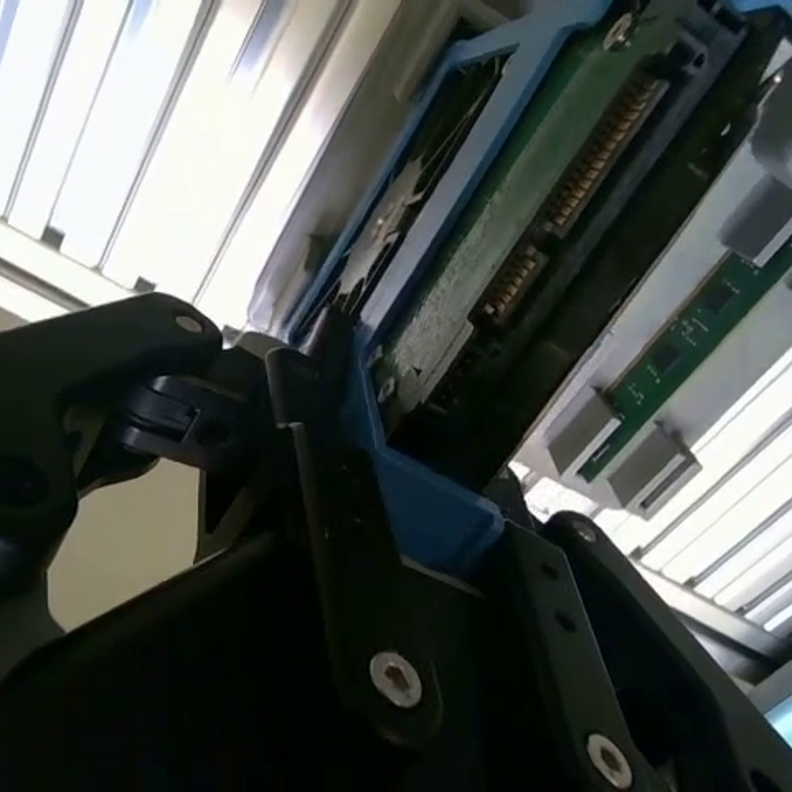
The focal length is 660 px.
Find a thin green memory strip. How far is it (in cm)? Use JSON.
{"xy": [738, 284], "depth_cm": 24.2}
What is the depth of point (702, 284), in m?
0.253
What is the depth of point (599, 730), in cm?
7.2
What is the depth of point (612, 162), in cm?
9.9
